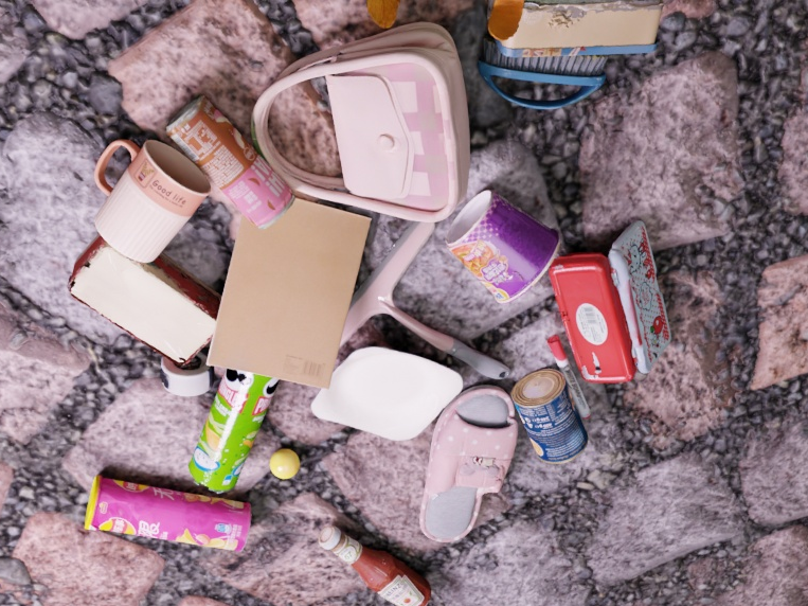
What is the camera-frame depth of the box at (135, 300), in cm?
112.1
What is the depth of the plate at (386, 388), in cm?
124.8
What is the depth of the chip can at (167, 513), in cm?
130.9
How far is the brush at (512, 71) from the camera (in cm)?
105.2
